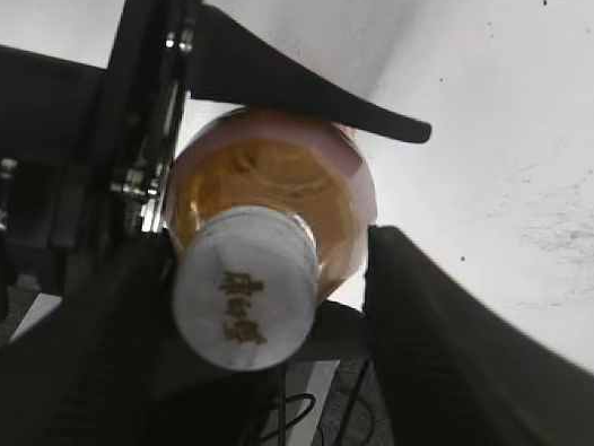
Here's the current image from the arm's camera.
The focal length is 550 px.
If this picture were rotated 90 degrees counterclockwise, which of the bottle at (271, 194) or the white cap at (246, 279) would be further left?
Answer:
the bottle
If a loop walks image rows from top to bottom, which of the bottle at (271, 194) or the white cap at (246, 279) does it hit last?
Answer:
the white cap
